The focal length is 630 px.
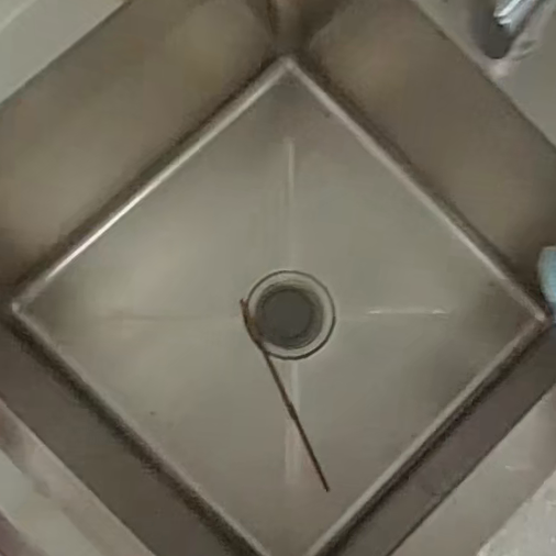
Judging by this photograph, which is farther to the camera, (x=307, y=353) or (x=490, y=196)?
(x=307, y=353)

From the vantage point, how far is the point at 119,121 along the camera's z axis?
2.517 ft

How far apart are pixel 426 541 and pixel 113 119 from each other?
0.555 meters

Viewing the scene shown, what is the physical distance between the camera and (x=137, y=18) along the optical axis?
2.221 ft

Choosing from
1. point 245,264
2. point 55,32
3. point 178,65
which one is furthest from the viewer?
point 245,264

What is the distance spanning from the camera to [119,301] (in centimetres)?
83.5

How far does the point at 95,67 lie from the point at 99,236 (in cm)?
23.1

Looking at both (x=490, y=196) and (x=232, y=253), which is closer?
(x=490, y=196)

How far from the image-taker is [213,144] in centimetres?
88.5

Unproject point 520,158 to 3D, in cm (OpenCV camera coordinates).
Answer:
(24.8, -11.9, 63.6)

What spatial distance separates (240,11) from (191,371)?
42.2 centimetres

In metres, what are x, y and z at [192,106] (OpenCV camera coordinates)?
(-0.097, -0.202, 0.843)

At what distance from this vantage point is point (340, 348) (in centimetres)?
82.1

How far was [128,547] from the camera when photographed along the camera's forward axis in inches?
19.78

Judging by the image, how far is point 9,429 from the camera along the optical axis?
1.718ft

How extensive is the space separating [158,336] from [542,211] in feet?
1.593

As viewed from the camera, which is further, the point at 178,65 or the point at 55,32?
the point at 178,65

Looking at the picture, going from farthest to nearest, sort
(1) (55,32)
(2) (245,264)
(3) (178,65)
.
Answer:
(2) (245,264) → (3) (178,65) → (1) (55,32)

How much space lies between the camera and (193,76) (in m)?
0.809

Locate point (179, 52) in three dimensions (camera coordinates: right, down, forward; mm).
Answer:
(-100, -238, 761)

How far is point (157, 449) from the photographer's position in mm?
786

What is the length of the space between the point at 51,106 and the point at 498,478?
21.34 inches

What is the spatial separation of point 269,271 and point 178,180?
164mm
